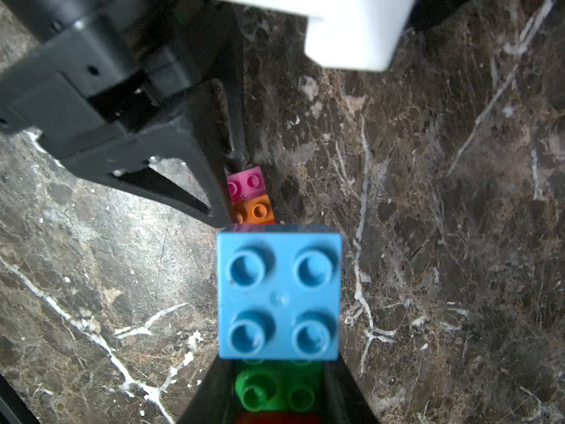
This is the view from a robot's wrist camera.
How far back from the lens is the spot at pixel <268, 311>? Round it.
The camera is 7 cm from the spot at pixel <268, 311>.
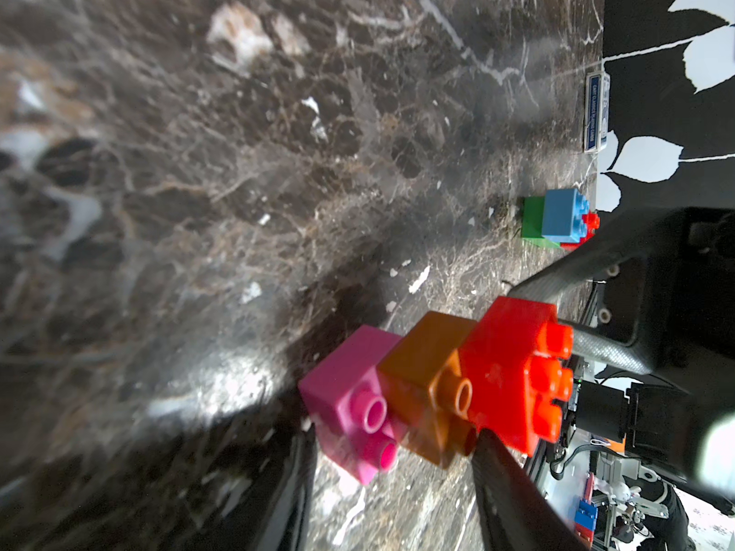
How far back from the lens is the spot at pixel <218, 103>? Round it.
The camera is 7 cm from the spot at pixel <218, 103>.
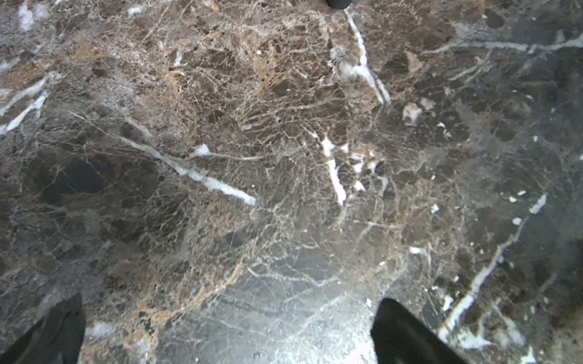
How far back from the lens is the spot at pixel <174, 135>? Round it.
The camera is 17 cm from the spot at pixel <174, 135>.
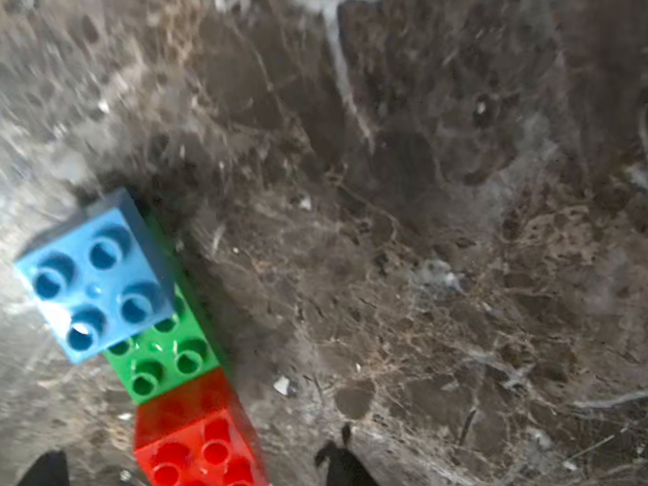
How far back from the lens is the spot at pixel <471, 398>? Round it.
The camera is 22 cm from the spot at pixel <471, 398>.
